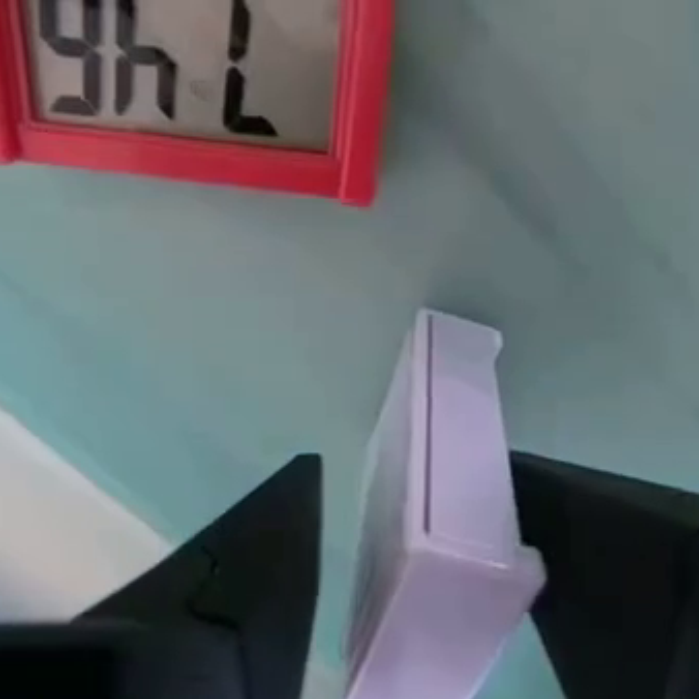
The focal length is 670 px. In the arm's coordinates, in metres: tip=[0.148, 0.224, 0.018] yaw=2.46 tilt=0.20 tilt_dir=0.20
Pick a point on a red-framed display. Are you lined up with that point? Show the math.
Red-framed display: pixel (183, 94)
Spot straight below the gripper: (419, 484)
Error right in the picture ≈ -0.038 m
Error up in the picture ≈ 0.057 m
Picture right, in the arm's axes = (cos(yaw), sin(yaw)) = (cos(2.46), sin(2.46)) = (-0.777, 0.630)
Picture up, in the arm's axes = (-sin(yaw), cos(yaw)) = (-0.630, -0.777)
Move = error right × picture right + error up × picture up = -0.038 × (-0.777, 0.630) + 0.057 × (-0.630, -0.777) = (-0.006, -0.068) m
New position = tip + move = (0.148, 0.224) + (-0.006, -0.068) = (0.142, 0.156) m
Length of the move = √((-0.006)² + (-0.068)²) = 0.068 m
Lined up (within 0.02 m)? 0.068 ≥ 0.02, so no
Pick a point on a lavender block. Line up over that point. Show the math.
Lavender block: pixel (431, 518)
Spot straight below the gripper: (419, 484)
Error right in the picture ≈ 0.003 m
Error up in the picture ≈ 0.013 m, ignoring height (the point only appears below the landing spot because of the viewpoint)
Picture right, in the arm's axes = (cos(yaw), sin(yaw)) = (cos(2.46), sin(2.46)) = (-0.777, 0.630)
Picture up, in the arm's axes = (-sin(yaw), cos(yaw)) = (-0.630, -0.777)
Move = error right × picture right + error up × picture up = 0.003 × (-0.777, 0.630) + 0.013 × (-0.630, -0.777) = (-0.011, -0.008) m
New position = tip + move = (0.148, 0.224) + (-0.011, -0.008) = (0.137, 0.216) m
Length of the move = √((-0.011)² + (-0.008)²) = 0.014 m
Lined up before the move (within 0.02 m)? 0.014 < 0.02, so yes
